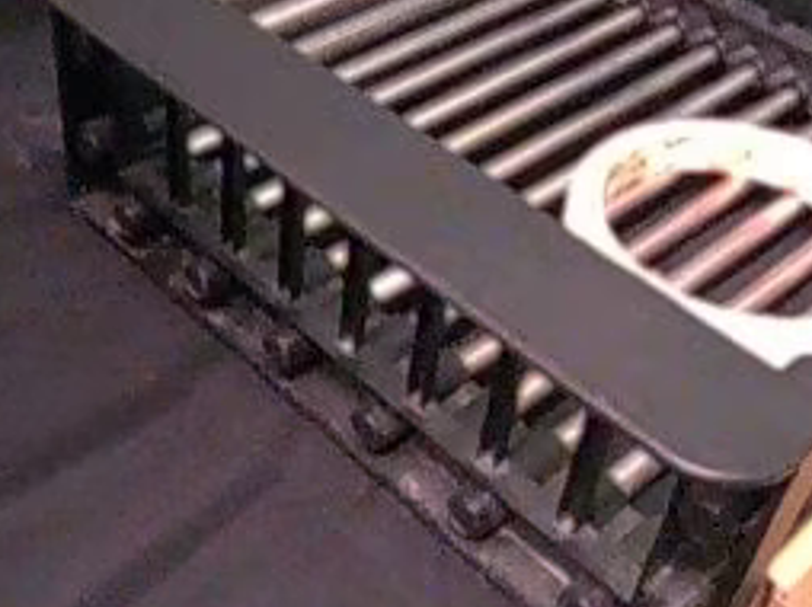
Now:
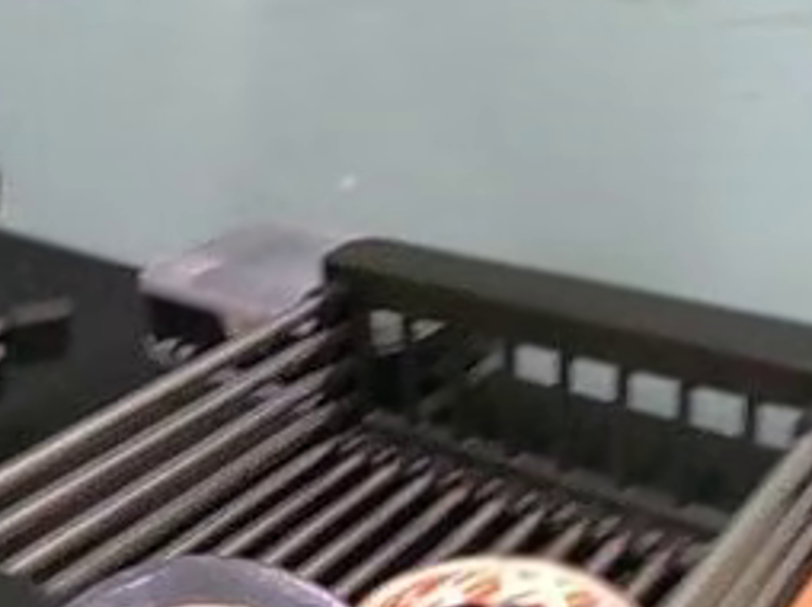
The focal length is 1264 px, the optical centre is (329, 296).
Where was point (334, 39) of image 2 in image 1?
out of view
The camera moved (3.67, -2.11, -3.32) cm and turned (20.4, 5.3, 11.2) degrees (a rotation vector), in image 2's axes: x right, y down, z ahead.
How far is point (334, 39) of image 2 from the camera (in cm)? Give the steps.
Match in image 1: out of view, so can't triangulate
Depth by eye ≈ 61.7 cm
